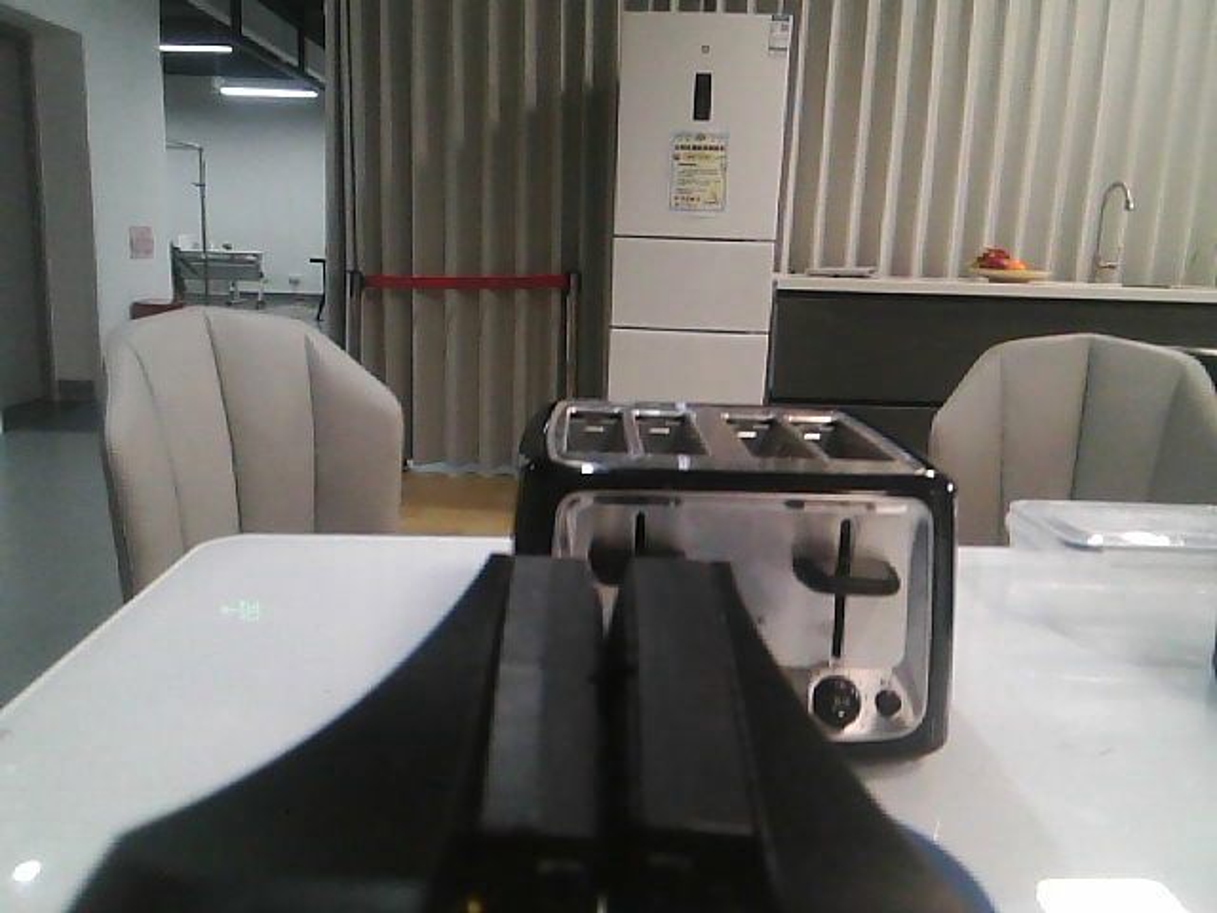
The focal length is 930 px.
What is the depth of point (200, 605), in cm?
75.1
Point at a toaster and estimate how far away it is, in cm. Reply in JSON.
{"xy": [830, 522], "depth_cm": 52.3}
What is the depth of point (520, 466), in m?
0.554
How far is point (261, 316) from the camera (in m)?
1.658
